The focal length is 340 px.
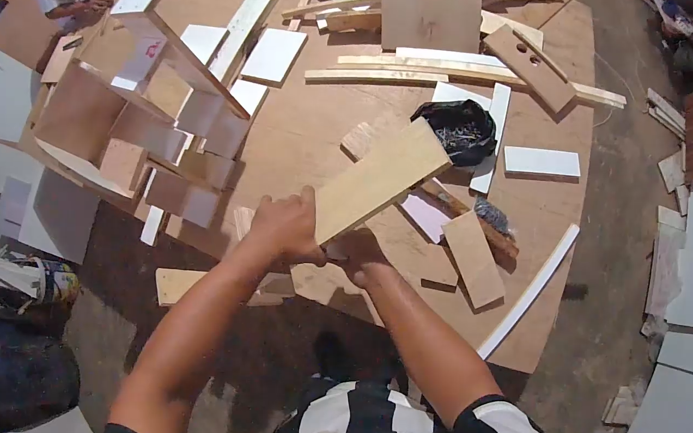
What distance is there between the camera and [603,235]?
1.220 meters

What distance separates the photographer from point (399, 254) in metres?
0.757

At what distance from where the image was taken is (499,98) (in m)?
0.757

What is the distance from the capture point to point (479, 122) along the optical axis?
0.731m

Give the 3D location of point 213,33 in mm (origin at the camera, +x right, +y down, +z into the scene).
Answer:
(-288, -398, 606)

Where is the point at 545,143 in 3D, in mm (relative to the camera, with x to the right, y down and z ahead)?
(498, -188, 722)

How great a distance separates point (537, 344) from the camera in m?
0.693

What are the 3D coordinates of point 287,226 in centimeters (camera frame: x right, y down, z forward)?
(-8.5, 1.5, 47.5)

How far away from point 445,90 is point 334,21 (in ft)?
1.199

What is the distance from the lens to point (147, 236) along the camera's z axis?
81.6 centimetres

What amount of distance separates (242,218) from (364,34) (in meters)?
0.654

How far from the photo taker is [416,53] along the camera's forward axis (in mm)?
812

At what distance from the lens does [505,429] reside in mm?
267

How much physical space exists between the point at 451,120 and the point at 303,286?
0.527 meters

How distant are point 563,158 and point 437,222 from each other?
387 millimetres

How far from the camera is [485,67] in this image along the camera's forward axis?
0.774 meters
